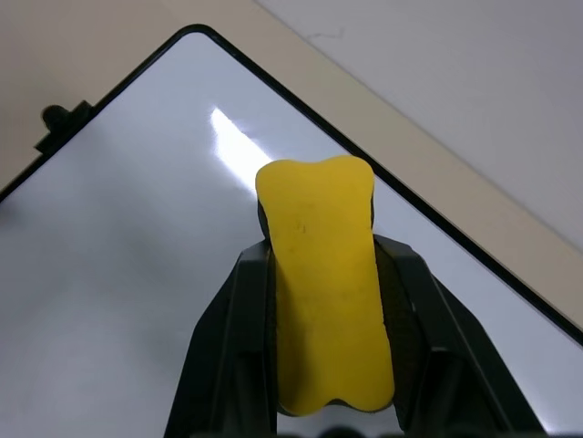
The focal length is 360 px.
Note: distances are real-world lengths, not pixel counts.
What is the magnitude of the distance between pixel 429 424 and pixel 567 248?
3.74 inches

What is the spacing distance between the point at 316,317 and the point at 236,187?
2.42 inches

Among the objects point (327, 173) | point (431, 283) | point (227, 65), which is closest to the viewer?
point (431, 283)

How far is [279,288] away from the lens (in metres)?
0.086

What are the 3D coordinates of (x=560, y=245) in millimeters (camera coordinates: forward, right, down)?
(125, 96, 10)

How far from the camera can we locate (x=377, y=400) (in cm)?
7.9

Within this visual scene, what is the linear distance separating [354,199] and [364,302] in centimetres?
2.8

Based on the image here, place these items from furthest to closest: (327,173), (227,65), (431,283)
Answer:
(227,65)
(327,173)
(431,283)

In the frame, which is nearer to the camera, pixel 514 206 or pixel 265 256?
pixel 265 256

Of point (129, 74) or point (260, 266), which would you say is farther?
point (129, 74)

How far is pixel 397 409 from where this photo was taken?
7.7cm

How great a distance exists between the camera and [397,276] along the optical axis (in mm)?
76

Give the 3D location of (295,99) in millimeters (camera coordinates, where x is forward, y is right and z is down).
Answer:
(144, 4, -48)

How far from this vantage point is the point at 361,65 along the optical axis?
6.35 inches

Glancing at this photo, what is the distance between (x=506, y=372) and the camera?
6.1 centimetres

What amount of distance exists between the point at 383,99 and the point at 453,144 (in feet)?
0.115

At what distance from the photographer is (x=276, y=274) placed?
8.8cm

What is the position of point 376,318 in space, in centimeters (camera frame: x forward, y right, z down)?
(8.3, 2.1, 2.3)

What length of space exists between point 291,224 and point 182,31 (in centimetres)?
11.1

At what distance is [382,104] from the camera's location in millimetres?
153

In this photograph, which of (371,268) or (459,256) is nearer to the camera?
(371,268)

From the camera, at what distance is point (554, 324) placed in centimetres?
10.9

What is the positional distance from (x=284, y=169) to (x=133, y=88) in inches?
3.30
